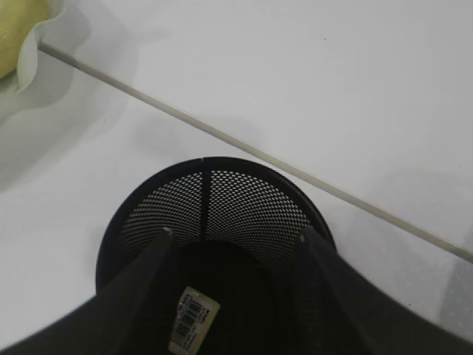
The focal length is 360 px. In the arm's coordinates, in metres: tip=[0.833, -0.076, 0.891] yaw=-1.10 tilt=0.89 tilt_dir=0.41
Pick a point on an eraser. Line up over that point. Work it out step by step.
Eraser: at (191, 328)
Going straight down, the gripper lands at: (217, 285)
Gap right in the image ~ -0.015 m
Gap up in the image ~ -0.023 m
Image right, in the arm's axes = (cos(yaw), sin(yaw)) = (cos(-1.10), sin(-1.10)) = (0.454, -0.891)
Image up, in the arm's axes = (-sin(yaw), cos(yaw)) = (0.891, 0.454)
Move = gap right * image right + gap up * image up = -0.015 * (0.454, -0.891) + (-0.023) * (0.891, 0.454) = (-0.027, 0.003) m
Goal = tip + move = (0.833, -0.076) + (-0.027, 0.003) = (0.806, -0.073) m
Length of the move = sqrt((-0.027)**2 + 0.003**2) = 0.027 m
Lined up already (within 0.02 m)? 0.027 >= 0.02, so no
